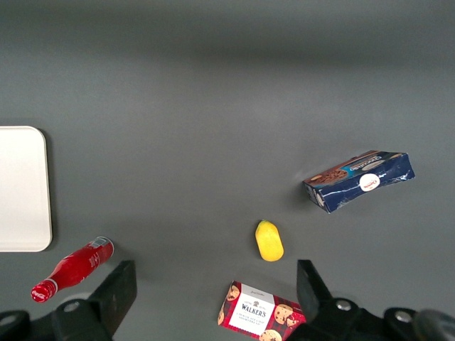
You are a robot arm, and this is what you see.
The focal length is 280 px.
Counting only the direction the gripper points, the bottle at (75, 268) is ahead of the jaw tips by 28.9 centimetres.
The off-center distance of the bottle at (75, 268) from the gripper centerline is 25.7 centimetres to the left.
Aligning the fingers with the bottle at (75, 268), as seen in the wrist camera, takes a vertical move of 15.1 centimetres down.
